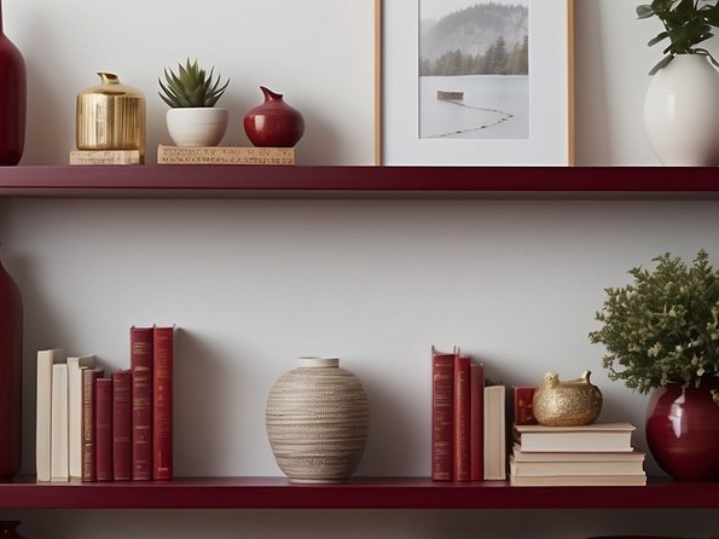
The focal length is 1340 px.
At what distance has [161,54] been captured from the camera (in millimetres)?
2991

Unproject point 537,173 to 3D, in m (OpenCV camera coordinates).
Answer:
(0.36, -0.19, 2.70)

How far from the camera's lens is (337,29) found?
9.84 ft

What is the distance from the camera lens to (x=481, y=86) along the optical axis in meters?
2.96

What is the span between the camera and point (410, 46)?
2971 mm

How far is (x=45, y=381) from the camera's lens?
275 cm

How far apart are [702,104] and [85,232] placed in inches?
53.6

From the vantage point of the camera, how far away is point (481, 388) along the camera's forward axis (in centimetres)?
279

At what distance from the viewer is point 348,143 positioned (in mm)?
2981

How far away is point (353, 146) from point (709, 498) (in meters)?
1.07

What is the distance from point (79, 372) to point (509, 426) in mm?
936

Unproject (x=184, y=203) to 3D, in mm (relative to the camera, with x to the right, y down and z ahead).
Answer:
(-390, -146, 2987)

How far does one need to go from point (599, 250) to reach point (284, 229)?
70cm

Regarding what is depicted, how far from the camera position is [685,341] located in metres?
2.68

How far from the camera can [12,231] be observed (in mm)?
2982

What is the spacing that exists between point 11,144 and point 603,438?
4.48ft

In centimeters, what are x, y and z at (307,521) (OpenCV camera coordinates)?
(-12, 56, 296)

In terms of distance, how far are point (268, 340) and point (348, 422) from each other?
33cm
